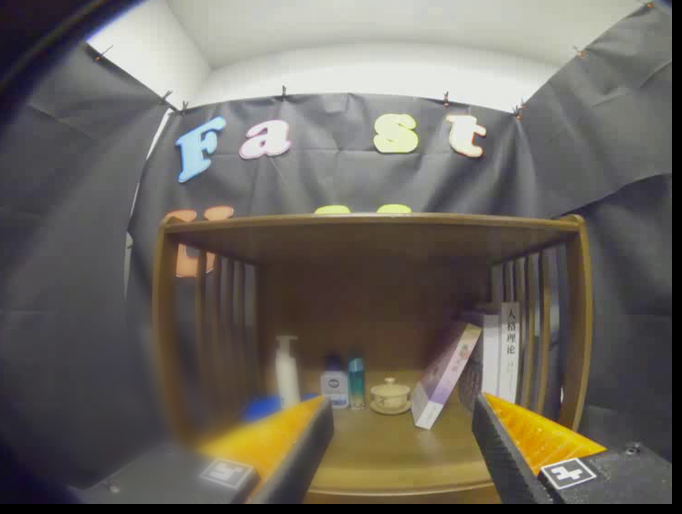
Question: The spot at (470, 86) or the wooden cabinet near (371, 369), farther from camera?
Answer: spot at (470, 86)

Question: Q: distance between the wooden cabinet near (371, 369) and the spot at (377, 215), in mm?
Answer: 440

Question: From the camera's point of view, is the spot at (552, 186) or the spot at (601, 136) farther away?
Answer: spot at (552, 186)

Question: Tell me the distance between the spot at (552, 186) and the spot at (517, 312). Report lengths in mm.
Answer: 824

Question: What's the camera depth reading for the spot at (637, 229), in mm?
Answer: 482

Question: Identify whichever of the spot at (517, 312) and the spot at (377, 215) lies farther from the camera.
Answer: spot at (517, 312)

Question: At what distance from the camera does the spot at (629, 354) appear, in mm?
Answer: 449

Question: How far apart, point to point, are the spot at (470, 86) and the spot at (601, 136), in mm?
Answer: 833

